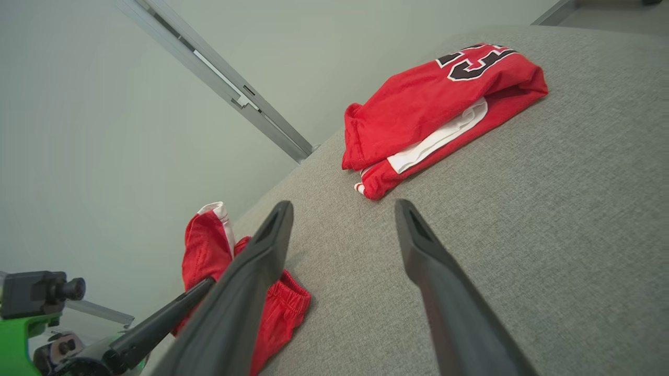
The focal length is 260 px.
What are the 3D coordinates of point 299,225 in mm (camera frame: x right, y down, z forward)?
(-46, 52, 341)

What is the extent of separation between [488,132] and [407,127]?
0.078m

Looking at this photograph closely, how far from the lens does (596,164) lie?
0.173 m

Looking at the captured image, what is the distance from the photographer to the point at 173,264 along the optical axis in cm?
84.8

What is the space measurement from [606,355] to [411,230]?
134 mm

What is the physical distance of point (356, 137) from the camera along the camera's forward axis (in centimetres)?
30.6

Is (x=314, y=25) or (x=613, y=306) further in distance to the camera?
(x=314, y=25)

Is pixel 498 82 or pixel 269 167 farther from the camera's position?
pixel 269 167

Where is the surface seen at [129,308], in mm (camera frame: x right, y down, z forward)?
(-740, 443, 901)

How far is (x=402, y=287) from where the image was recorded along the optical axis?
0.685 ft

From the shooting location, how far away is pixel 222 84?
0.624 m

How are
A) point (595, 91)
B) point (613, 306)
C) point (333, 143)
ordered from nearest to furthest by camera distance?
point (613, 306) < point (595, 91) < point (333, 143)

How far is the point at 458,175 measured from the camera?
0.237 meters

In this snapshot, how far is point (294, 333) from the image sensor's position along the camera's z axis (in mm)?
244

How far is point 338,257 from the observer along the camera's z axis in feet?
0.868

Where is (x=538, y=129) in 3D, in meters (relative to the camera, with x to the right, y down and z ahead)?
(0.177, -0.050, 0.216)

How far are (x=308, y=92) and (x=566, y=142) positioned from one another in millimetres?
585

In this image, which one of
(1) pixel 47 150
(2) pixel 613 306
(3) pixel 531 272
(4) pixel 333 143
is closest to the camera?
(2) pixel 613 306

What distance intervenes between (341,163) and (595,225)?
274mm

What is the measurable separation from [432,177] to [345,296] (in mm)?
142

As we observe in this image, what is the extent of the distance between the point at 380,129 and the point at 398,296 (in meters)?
0.187

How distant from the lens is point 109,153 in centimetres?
63.6

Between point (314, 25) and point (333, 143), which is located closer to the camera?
point (333, 143)
